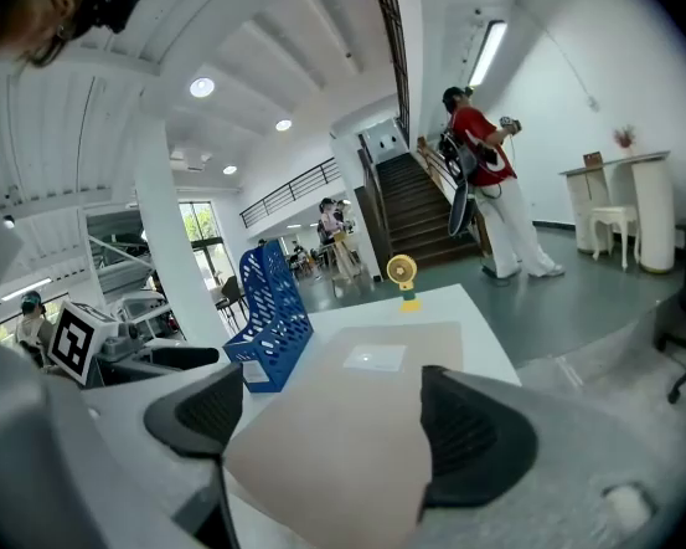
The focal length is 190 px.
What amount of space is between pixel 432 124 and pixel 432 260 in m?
3.051

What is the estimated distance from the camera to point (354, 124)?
607.1 cm

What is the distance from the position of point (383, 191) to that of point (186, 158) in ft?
21.012

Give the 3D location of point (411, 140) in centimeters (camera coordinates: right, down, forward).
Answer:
(186.9, -357.0, 429.6)

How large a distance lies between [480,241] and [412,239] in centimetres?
102.8

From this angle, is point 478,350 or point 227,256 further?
point 227,256

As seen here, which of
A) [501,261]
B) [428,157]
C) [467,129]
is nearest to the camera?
[467,129]

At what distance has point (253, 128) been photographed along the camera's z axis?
18.071ft

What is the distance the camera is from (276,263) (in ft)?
1.675

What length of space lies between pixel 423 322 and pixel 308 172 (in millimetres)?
7471

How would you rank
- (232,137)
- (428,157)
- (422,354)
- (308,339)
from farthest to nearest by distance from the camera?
(232,137) > (428,157) > (308,339) > (422,354)

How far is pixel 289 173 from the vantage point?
6.781 meters

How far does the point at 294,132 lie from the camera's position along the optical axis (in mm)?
6124

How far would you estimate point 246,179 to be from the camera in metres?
7.226

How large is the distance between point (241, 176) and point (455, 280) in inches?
356.63

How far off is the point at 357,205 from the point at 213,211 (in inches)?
295.07

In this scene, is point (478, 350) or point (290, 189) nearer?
point (478, 350)

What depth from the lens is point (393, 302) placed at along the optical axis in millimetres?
599

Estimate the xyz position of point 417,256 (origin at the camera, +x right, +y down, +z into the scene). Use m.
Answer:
(1.085, -0.261, 2.640)

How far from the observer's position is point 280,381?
35.2 cm

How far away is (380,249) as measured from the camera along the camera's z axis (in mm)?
2516

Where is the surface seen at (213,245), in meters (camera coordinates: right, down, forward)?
(-5.474, -1.256, 6.909)
